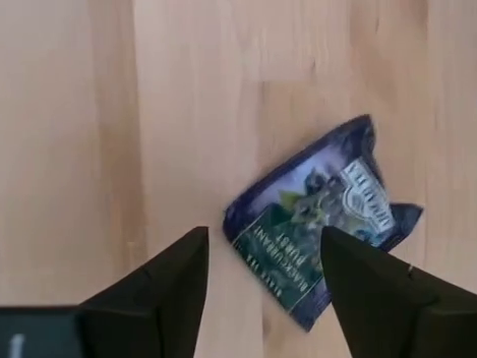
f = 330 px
Prompt: quick check: the glossy blue tea sachet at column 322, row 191 left or right of the tool tip
Use a full sentence.
Response: Relative to my fingers, the glossy blue tea sachet is on my right.

Prompt: Determine the axial distance between the fingertips and the glossy blue tea sachet. Use a full sentence.
Response: Depth-wise, along the approach, the glossy blue tea sachet lies in front of the fingers by 30 millimetres.

